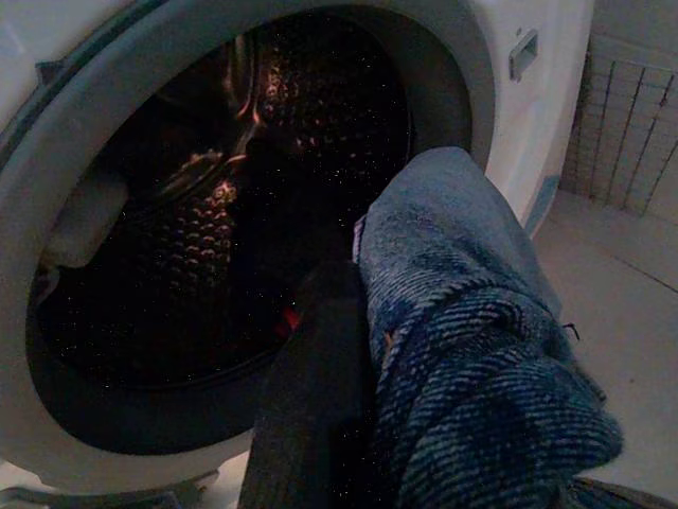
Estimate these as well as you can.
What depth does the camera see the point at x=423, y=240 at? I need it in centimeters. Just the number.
7.8
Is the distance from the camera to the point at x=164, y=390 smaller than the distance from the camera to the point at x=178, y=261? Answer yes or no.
Yes.
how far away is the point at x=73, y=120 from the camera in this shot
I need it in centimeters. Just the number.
14.6
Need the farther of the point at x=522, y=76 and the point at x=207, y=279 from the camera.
point at x=207, y=279
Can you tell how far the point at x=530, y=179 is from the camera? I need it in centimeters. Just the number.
36.9
